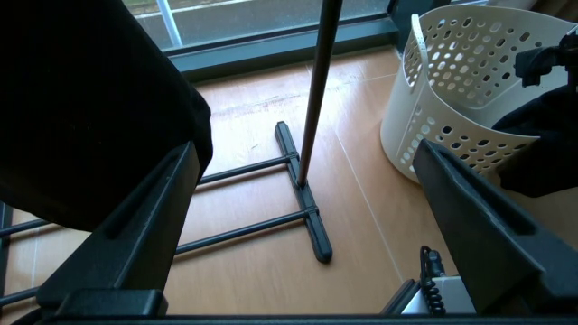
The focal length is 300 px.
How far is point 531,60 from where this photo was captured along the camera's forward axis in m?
0.500

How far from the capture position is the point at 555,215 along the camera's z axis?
0.803 metres

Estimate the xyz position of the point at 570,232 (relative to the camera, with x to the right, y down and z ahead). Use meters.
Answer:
(0.762, 0.194, 0.779)

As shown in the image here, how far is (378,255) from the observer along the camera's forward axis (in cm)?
73.1

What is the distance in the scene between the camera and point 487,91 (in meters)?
0.853

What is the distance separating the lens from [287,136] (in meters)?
0.852

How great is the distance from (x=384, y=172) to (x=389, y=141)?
9.7 cm

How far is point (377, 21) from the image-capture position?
1072mm

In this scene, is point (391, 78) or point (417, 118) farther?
point (391, 78)

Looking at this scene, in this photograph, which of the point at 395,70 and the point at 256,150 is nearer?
the point at 256,150

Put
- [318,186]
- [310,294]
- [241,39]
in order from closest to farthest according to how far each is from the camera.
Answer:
[310,294] → [318,186] → [241,39]

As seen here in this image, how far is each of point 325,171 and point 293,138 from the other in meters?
0.146

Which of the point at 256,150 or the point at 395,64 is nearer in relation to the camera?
the point at 256,150

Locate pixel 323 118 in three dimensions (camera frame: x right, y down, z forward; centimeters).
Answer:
(11.7, -13.5, 93.6)

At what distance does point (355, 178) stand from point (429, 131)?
10.27 inches

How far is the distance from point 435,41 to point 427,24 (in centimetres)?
8.3

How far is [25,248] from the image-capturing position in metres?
0.713

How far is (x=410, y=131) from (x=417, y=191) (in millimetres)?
224

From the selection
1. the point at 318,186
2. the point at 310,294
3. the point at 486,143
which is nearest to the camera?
the point at 486,143

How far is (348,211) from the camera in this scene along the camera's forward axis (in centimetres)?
78.4

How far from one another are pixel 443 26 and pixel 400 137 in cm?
31.1

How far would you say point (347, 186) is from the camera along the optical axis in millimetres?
820

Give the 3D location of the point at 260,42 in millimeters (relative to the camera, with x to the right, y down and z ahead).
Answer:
(-90, -403, 998)
